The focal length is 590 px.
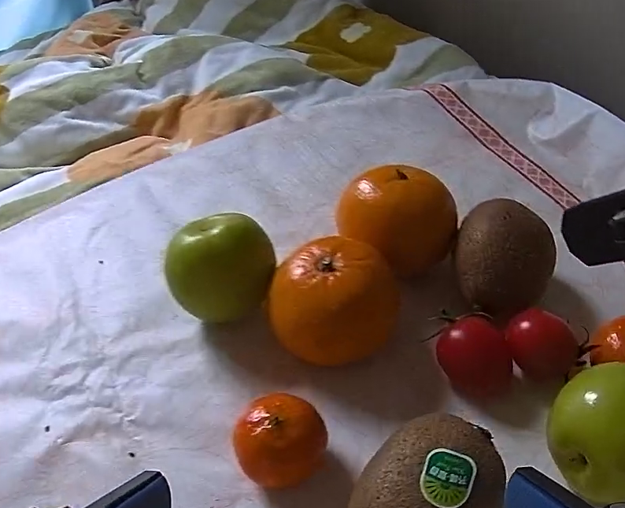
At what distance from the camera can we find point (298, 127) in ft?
1.370

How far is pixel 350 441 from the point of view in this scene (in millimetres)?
234

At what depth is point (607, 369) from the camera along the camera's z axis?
20.0cm

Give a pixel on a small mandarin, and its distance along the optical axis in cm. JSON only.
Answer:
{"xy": [279, 438], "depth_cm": 20.7}

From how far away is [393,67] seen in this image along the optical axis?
807 millimetres

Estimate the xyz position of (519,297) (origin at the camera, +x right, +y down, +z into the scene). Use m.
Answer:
(0.095, 0.018, 0.258)

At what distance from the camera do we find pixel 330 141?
0.400 metres

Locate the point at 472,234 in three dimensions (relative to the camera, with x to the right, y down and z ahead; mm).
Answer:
(74, -10, 268)

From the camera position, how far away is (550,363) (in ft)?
0.771

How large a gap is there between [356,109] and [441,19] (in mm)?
852

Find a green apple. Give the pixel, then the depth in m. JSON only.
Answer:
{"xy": [614, 431], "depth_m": 0.181}

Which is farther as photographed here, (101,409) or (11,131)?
(11,131)

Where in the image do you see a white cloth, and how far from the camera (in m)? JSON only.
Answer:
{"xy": [50, 350], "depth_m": 0.281}

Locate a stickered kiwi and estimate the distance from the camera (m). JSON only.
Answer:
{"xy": [424, 496], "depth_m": 0.176}

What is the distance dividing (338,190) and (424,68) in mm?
486

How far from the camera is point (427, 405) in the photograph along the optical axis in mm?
243

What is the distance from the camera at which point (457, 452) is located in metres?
0.186

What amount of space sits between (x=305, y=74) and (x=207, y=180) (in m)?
0.497

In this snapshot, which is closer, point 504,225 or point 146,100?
point 504,225

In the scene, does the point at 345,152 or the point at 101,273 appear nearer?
the point at 101,273

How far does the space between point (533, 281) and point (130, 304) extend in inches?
8.03
